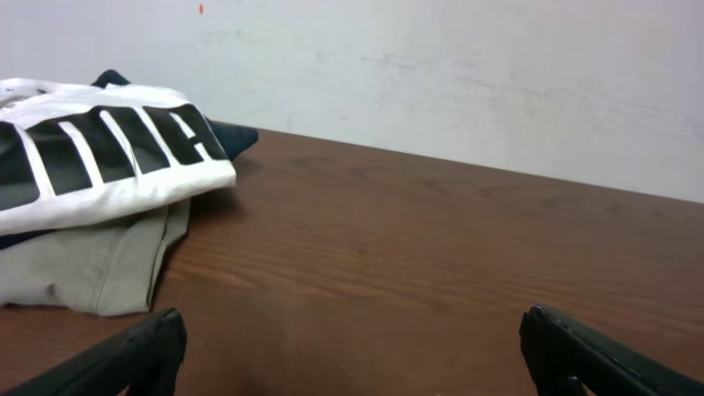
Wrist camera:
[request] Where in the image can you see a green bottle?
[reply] not in this picture
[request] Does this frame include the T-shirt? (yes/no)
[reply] yes
